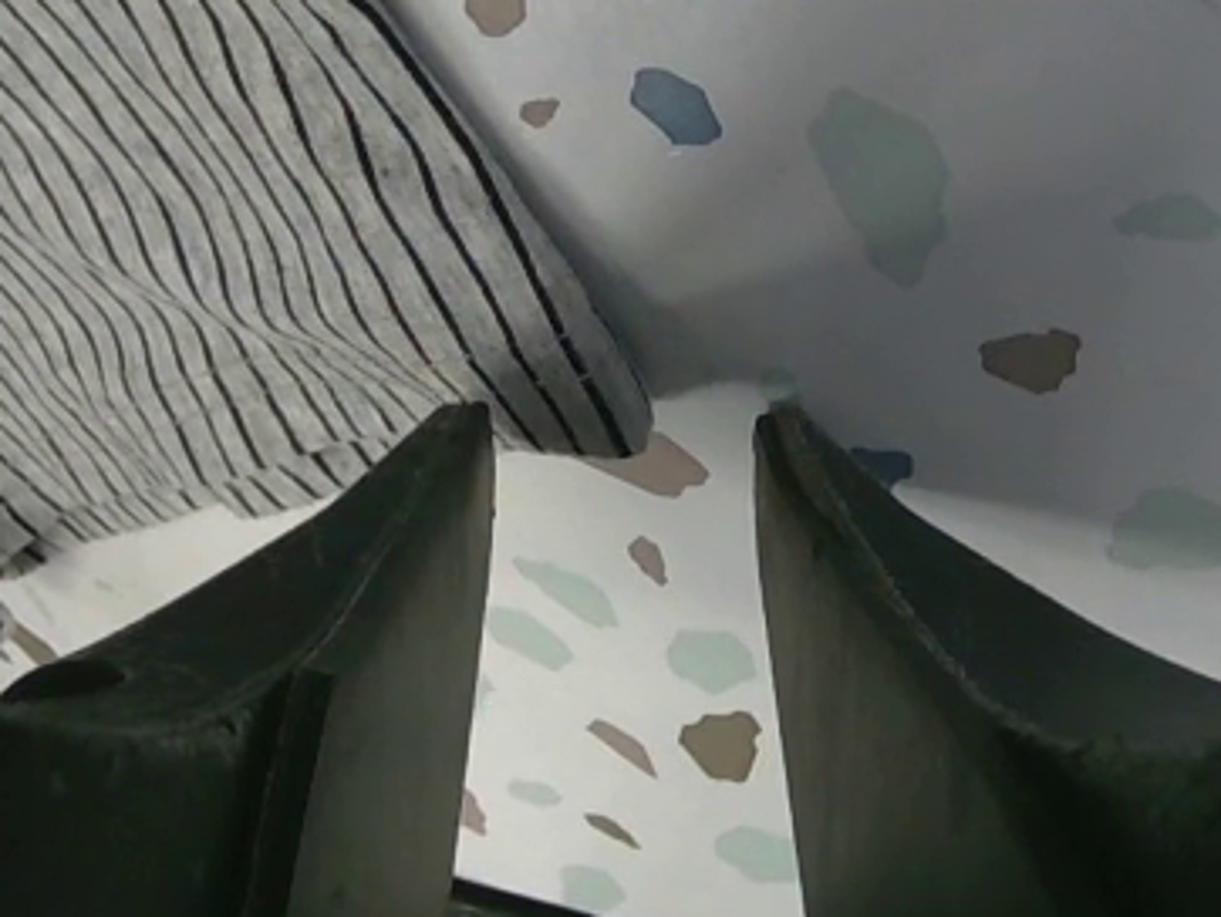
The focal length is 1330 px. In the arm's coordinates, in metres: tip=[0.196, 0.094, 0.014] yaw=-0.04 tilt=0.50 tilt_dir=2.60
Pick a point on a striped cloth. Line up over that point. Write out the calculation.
Striped cloth: at (1, 203)
Where the gripper would land: (642, 392)
Error right in the image ≈ -0.098 m
Error up in the image ≈ -0.001 m
Image right, in the arm's axes = (cos(yaw), sin(yaw)) = (cos(-0.04), sin(-0.04)) = (0.999, -0.040)
Image up, in the arm's axes = (-sin(yaw), cos(yaw)) = (0.040, 0.999)
Move = error right · image right + error up · image up = -0.098 · (0.999, -0.040) + (-0.001) · (0.040, 0.999) = (-0.098, 0.003) m
Goal = tip + move = (0.196, 0.094) + (-0.098, 0.003) = (0.098, 0.097) m
Distance to move = √((-0.098)² + 0.003²) = 0.098 m
Lined up already (within 0.02 m)? 0.098 ≥ 0.02, so no
